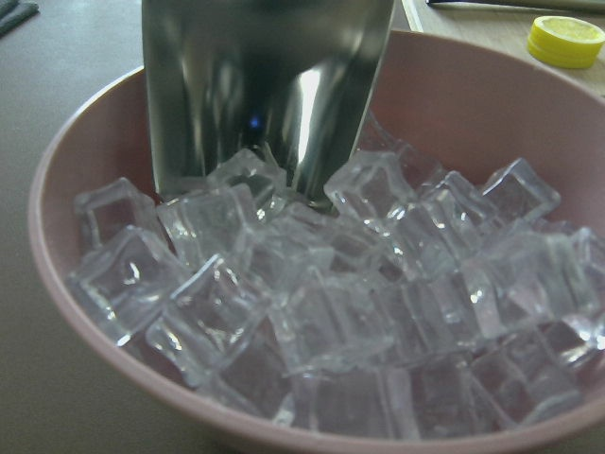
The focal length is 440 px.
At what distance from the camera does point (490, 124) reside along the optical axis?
0.694ft

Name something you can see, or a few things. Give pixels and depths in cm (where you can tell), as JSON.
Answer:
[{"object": "scoop", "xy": [269, 95], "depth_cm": 18.1}, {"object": "ice", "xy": [331, 313]}]

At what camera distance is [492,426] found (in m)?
0.12

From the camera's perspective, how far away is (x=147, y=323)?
12.6cm

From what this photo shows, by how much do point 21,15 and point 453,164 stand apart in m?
0.44

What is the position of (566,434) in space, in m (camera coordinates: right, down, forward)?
(0.051, 0.040, 0.085)

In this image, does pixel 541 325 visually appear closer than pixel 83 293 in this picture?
No

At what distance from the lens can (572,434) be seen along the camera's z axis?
0.09 m

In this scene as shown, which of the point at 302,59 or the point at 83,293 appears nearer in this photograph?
the point at 83,293

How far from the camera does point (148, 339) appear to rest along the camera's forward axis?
11.8 centimetres

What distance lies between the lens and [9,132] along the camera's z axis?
0.30m

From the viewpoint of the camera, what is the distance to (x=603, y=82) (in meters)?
0.36

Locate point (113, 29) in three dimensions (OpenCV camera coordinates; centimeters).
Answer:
(-18.2, -19.3, 42.3)

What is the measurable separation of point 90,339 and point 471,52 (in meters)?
0.20

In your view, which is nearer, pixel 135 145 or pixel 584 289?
pixel 584 289

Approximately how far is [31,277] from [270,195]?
5.52 inches

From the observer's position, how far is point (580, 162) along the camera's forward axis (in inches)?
7.09

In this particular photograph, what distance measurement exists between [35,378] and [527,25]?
19.55 inches
